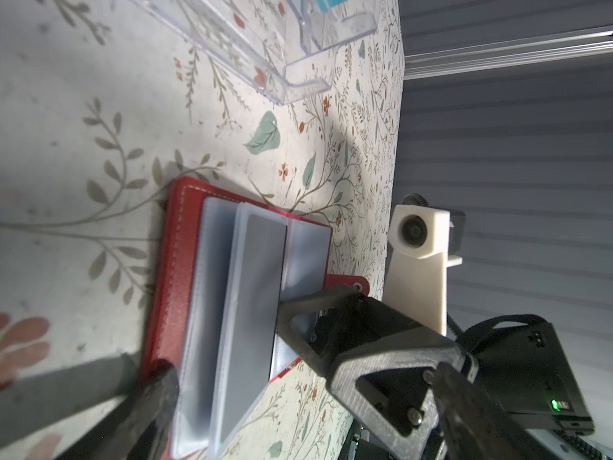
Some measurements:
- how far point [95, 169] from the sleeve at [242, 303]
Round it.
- about 7 centimetres
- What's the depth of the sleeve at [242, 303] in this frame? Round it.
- about 12 centimetres
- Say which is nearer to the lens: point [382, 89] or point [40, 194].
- point [40, 194]
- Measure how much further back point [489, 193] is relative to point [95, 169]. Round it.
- about 54 centimetres
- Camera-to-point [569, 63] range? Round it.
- about 56 centimetres
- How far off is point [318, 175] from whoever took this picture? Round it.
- about 22 centimetres
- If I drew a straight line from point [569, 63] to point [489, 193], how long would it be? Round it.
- about 29 centimetres
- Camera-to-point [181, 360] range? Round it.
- about 10 centimetres
